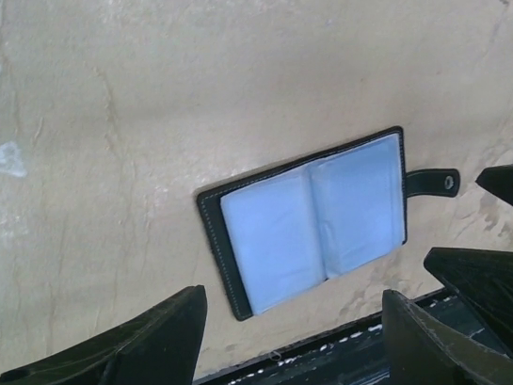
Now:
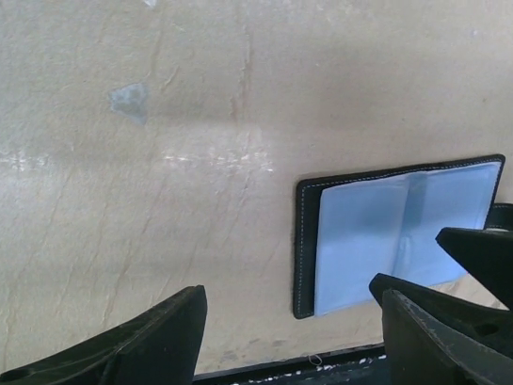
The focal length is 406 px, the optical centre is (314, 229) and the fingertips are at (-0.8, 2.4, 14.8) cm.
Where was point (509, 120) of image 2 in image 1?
[395, 93]
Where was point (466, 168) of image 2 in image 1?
[363, 147]
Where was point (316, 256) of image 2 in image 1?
[237, 259]
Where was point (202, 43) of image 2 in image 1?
[59, 93]
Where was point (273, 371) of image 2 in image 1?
[234, 375]
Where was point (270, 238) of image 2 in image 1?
[188, 252]
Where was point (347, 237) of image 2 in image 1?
[262, 236]
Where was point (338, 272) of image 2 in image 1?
[265, 270]
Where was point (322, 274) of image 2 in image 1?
[248, 275]
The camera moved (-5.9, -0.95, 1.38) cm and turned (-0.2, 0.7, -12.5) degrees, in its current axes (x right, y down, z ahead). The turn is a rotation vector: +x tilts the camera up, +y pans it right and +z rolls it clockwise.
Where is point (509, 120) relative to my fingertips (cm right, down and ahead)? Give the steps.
Same point in image 1: (395, 93)
Lens distortion: small
Corrected for the turn = (395, 93) rotated by (0.2, -0.7, 12.5) degrees = (418, 112)
Shift in x = 418 - 509 = -91 px
Pixels from centre = 418 - 314 = 104 px
Depth = (focal length × move right - pixels from centre × move ahead) / shift = (406 × (-5.9) - 104 × 1.38) / (-91) = (-2395.4 - 143.52) / (-91) = -2538.92 / (-91) = 27.9 cm
Right of the camera ≈ 13.6 cm
Down from the camera ≈ -7.5 cm
From the fingertips = (right, down, depth) - fingertips = (13.6, -7.5, 27.9) - (-0.8, 2.4, 14.8) = (14.4, -9.9, 13.1) cm
Would the fingertips close on that exact spot? no
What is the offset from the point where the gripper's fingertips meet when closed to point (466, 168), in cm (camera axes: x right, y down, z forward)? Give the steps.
Same point in image 1: (363, 147)
Lens distortion: small
Corrected for the turn = (363, 147) rotated by (0.2, -0.7, 12.5) degrees = (375, 158)
Shift in x = 375 - 466 = -91 px
Pixels from centre = 375 - 314 = 61 px
Depth = (focal length × move right - pixels from centre × move ahead) / shift = (406 × (-5.9) - 61 × 1.38) / (-91) = (-2395.4 - 84.18) / (-91) = -2479.58 / (-91) = 27.2 cm
Right of the camera = (x - centre x) × depth / focal length = (466 - 314) × 27.2 / 406 = 10.2 cm
Down from the camera = (y - centre y) × depth / focal length = (168 - 229) × 27.2 / 406 = -4.1 cm
From the fingertips = (right, down, depth) - fingertips = (10.2, -4.1, 27.2) - (-0.8, 2.4, 14.8) = (11.0, -6.5, 12.4) cm
Would the fingertips close on that exact spot? no
